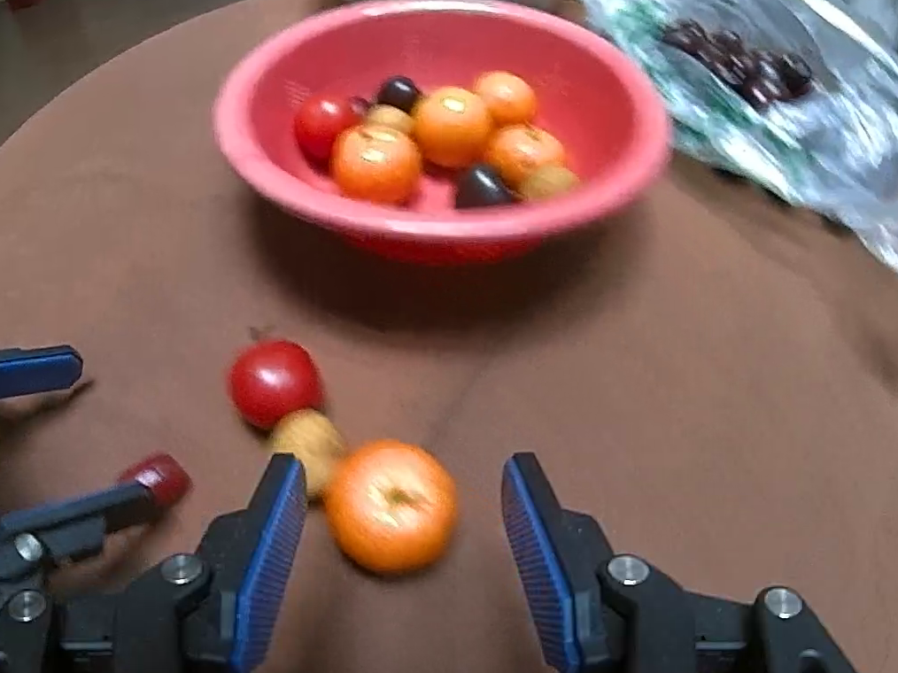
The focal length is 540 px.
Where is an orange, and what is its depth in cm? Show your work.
Position in the image: (391, 500)
Edges: (330, 482), (450, 532)
Apparent span = sqrt((450 - 330)^2 + (532 - 482)^2) = 130 px
Real span ≈ 3.7 cm
Distance = focal length * real span / apparent span = 540 * 3.7 / 130 = 15.4 cm
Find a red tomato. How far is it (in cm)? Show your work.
Position in the image: (274, 377)
Edges: (231, 398), (315, 365)
Apparent span = sqrt((315 - 231)^2 + (398 - 365)^2) = 90 px
Real span ≈ 3.1 cm
Distance = focal length * real span / apparent span = 540 * 3.1 / 90 = 18.6 cm
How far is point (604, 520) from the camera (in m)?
0.165
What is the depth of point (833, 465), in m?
0.165
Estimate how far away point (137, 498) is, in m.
0.150
